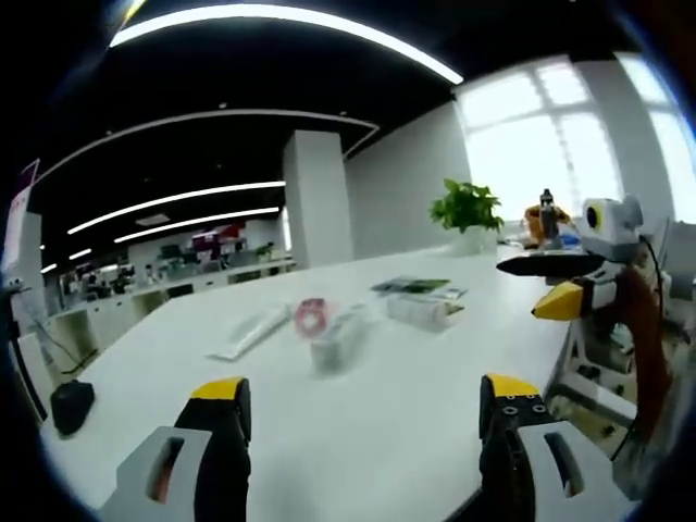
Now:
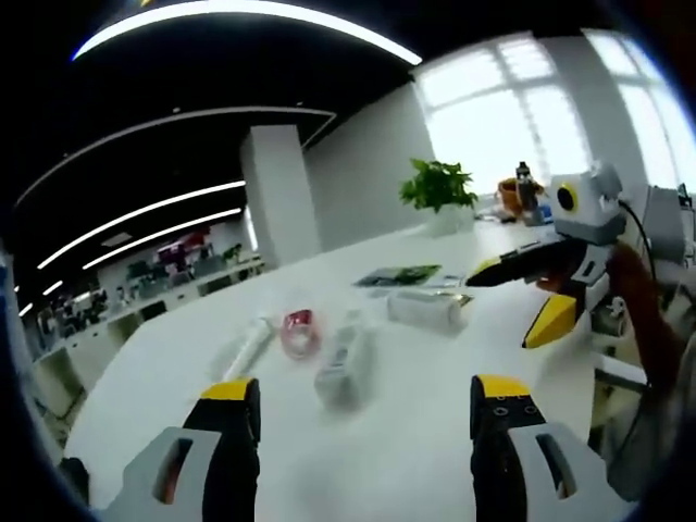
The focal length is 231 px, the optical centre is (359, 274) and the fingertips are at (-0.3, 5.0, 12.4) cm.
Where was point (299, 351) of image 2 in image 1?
[307, 330]
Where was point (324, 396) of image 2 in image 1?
[315, 357]
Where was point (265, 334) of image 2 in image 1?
[282, 317]
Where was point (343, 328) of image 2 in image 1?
[345, 314]
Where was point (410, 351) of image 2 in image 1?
[395, 339]
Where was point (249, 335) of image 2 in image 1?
[267, 315]
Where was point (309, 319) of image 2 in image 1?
[321, 306]
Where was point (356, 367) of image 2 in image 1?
[345, 339]
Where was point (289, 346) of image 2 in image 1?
[300, 325]
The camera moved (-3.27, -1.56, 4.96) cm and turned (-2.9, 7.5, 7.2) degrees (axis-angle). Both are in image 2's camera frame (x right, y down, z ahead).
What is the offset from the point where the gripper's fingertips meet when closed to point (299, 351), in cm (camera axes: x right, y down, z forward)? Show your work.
In image 1: (307, 330)
Lens distortion: too large to triangulate
Depth by eye ≈ 23.1 cm
Right of the camera ≈ -6.4 cm
Down from the camera ≈ 8.2 cm
Offset = (right, down, depth) - fingertips = (-6.4, 8.2, 23.1) - (-0.3, 5.0, 12.4) = (-6.1, 3.2, 10.7) cm
Between the fingers? no
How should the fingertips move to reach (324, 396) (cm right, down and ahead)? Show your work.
In image 1: (315, 357)
Lens distortion: too large to triangulate
Depth by eye ≈ 15.2 cm
Right of the camera ≈ -2.6 cm
Down from the camera ≈ 8.9 cm
Offset = (right, down, depth) - fingertips = (-2.6, 8.9, 15.2) - (-0.3, 5.0, 12.4) = (-2.3, 3.9, 2.8) cm
Between the fingers? no
